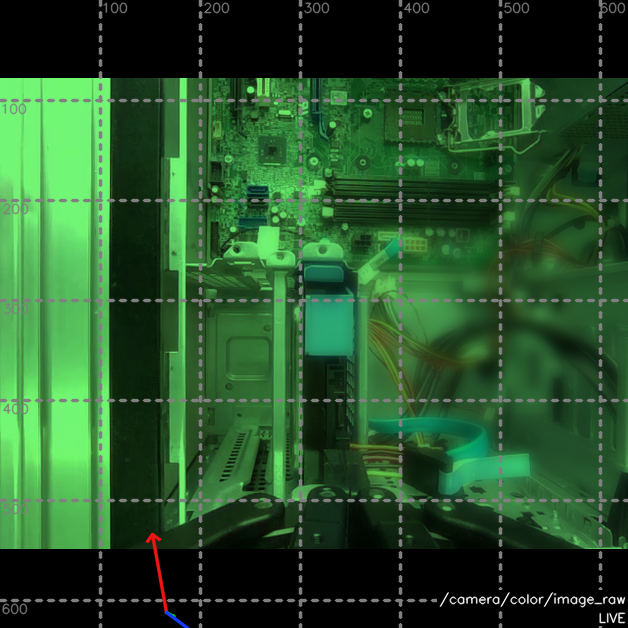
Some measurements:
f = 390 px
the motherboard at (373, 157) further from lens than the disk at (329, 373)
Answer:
yes
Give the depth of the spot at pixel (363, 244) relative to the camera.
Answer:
30.1cm
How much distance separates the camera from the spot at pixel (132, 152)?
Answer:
14.5cm
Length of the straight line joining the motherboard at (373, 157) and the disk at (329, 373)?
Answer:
21.0cm
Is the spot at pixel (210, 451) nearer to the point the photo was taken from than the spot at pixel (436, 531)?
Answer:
no
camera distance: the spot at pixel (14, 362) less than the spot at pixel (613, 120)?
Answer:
no
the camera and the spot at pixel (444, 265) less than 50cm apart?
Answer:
yes
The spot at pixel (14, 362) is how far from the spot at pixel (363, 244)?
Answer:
29.7cm
